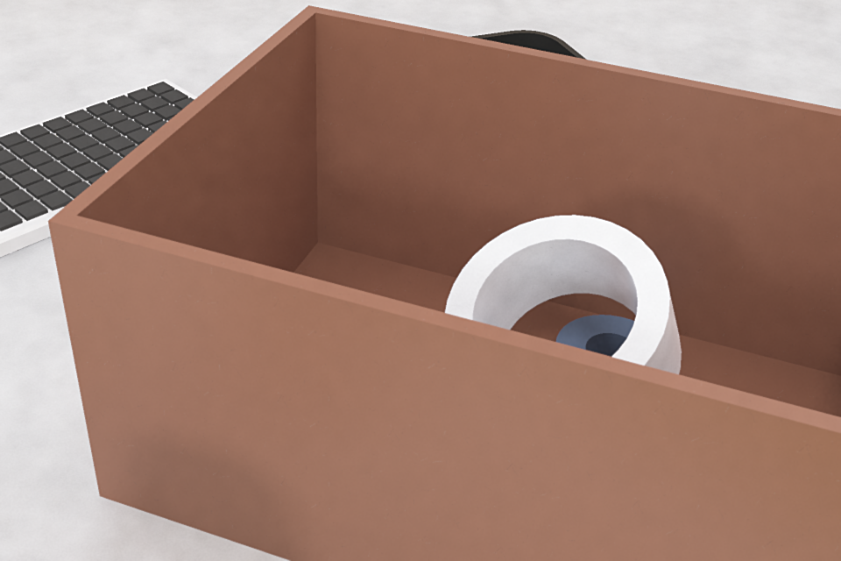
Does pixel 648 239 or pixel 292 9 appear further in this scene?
pixel 292 9

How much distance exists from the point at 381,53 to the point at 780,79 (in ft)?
1.661

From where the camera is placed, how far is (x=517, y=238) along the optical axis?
0.515 meters

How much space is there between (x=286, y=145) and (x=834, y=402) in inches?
14.20

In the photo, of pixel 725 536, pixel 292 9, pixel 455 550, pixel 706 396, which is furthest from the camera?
pixel 292 9

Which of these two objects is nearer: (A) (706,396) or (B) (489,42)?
(A) (706,396)

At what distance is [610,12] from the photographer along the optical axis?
3.631 ft

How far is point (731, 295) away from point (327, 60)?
285 mm

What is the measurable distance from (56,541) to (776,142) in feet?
1.412

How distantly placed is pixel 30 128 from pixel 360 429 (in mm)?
490

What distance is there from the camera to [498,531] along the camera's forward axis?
1.520ft

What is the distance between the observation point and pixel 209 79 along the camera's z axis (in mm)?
942

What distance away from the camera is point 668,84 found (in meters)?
0.592

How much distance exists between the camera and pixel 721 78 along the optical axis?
99.3cm

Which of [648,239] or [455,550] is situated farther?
[648,239]

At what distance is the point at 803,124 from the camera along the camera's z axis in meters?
0.578

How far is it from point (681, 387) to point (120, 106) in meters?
0.603

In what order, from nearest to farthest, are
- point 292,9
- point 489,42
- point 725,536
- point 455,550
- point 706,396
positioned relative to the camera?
point 706,396, point 725,536, point 455,550, point 489,42, point 292,9

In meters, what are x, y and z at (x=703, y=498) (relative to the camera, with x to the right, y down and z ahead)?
(0.108, 0.083, 0.412)

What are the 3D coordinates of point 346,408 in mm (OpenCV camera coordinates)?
(-31, 54, 454)

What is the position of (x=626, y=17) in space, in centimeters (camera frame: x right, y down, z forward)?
(21.1, -26.8, 109.8)

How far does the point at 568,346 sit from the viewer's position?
404 millimetres

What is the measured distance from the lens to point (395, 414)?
44.5 cm
